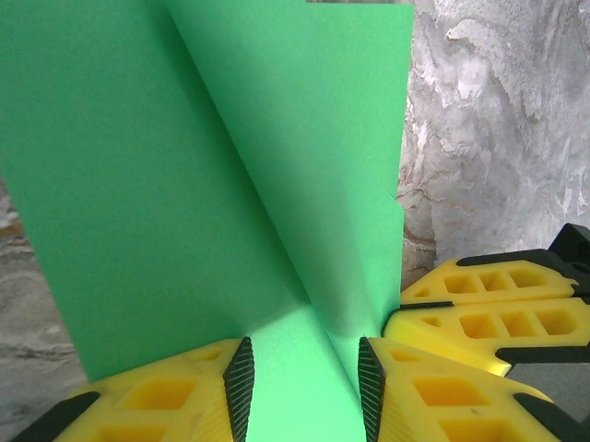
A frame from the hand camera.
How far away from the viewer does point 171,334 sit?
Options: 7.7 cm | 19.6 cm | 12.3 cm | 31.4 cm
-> 7.7 cm
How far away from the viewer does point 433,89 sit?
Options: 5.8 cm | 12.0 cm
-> 12.0 cm
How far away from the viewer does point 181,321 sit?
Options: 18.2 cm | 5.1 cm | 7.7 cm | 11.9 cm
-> 7.7 cm
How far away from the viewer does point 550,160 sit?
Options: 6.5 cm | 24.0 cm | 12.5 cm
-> 24.0 cm
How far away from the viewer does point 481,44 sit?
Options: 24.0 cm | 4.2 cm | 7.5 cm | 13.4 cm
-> 13.4 cm
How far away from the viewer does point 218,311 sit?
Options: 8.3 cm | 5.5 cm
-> 8.3 cm
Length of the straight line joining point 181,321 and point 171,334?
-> 0.3 cm
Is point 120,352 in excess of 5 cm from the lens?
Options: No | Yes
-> Yes
